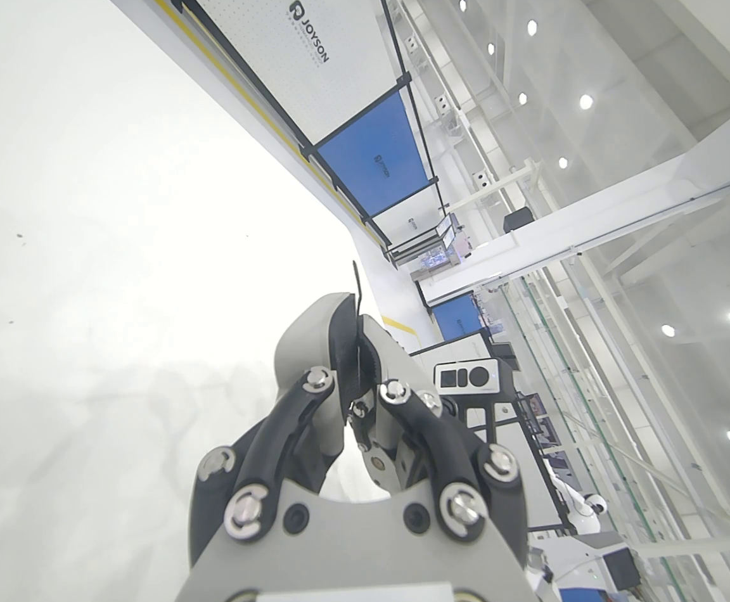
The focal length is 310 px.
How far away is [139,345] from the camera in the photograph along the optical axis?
182mm

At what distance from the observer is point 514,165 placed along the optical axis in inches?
188.81

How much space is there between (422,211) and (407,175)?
0.921 meters

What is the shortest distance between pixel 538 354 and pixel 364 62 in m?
4.856

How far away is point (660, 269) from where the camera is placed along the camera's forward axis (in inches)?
129.00

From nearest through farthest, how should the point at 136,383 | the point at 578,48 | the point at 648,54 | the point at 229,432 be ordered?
1. the point at 136,383
2. the point at 229,432
3. the point at 648,54
4. the point at 578,48

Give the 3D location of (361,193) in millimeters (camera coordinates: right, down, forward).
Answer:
(-39, -1132, 3089)

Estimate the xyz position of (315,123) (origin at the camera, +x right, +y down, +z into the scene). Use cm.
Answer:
(-37.1, -131.1, 216.9)

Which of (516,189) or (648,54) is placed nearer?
(648,54)

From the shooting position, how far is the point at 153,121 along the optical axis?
27.0cm

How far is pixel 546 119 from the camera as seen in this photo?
4.044 metres

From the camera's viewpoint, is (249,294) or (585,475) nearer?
(249,294)

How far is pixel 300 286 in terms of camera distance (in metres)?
0.418

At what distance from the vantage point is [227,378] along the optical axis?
23.6cm

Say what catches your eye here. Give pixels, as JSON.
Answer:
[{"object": "zip tie", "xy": [355, 282]}]

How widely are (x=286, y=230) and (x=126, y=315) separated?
28.7 cm

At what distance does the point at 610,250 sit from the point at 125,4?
16.795ft

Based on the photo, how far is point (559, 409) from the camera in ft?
15.388
